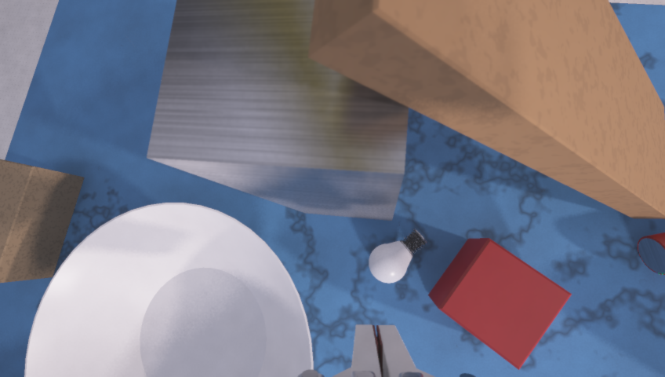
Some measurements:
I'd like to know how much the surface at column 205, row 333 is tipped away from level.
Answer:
0 deg
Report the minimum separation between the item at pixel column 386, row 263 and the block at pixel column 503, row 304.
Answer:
1.9 cm
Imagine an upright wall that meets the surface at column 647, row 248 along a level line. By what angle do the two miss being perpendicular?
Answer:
90 deg
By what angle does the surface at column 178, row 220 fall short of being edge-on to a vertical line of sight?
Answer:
41 deg
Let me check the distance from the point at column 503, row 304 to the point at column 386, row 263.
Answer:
6.0 cm
